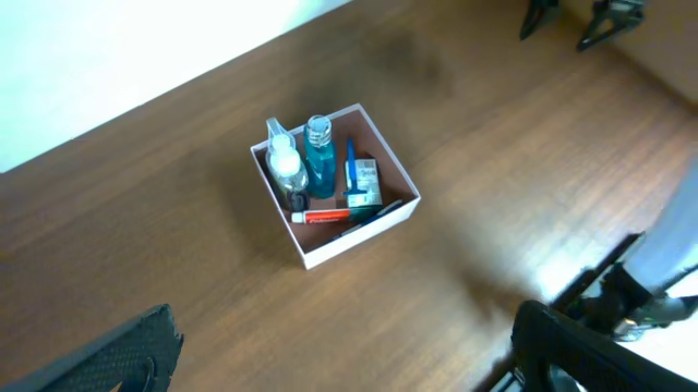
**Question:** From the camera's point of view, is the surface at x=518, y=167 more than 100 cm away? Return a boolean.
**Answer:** false

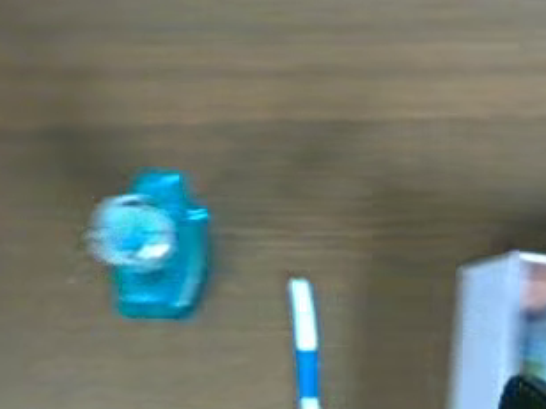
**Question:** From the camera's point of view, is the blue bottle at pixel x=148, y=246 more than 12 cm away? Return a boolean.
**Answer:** true

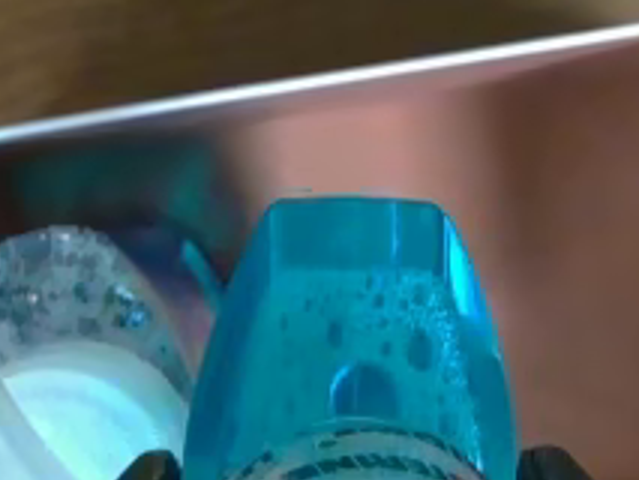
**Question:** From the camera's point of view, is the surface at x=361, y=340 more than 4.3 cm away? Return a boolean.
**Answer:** true

